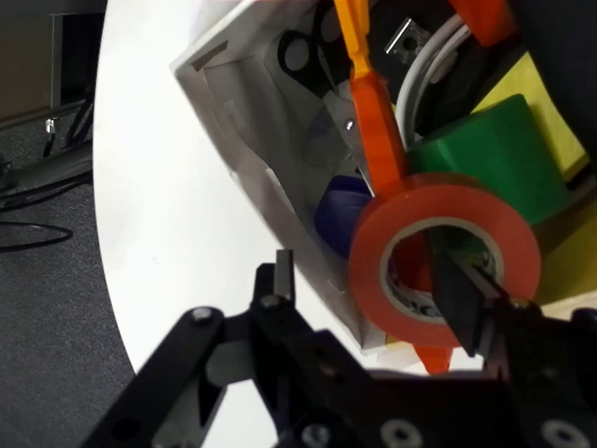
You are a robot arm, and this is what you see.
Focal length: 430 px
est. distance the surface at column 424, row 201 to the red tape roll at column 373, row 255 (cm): 2.7
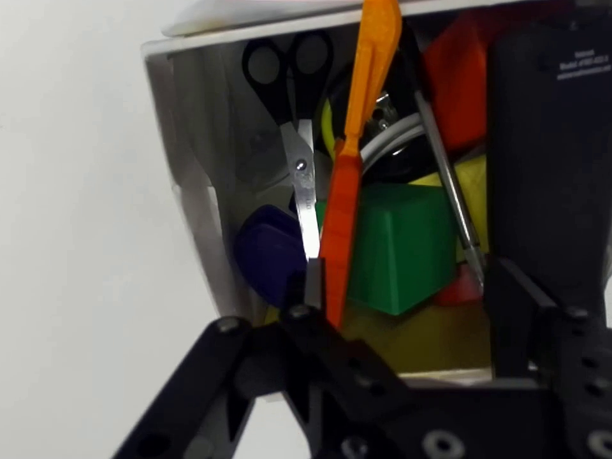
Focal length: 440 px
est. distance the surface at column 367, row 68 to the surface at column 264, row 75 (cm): 10.7
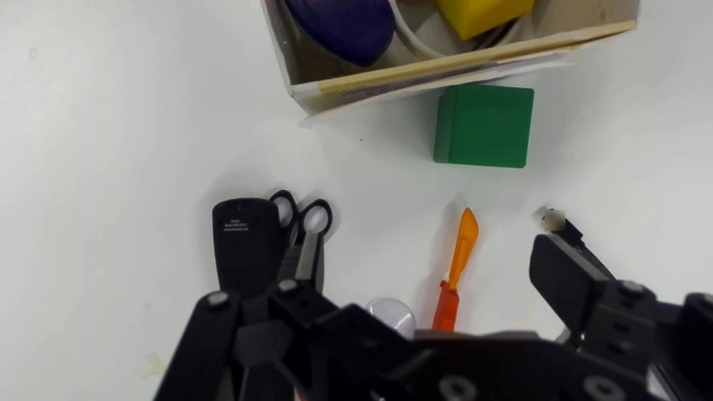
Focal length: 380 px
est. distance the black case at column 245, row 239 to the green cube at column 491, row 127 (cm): 17.8
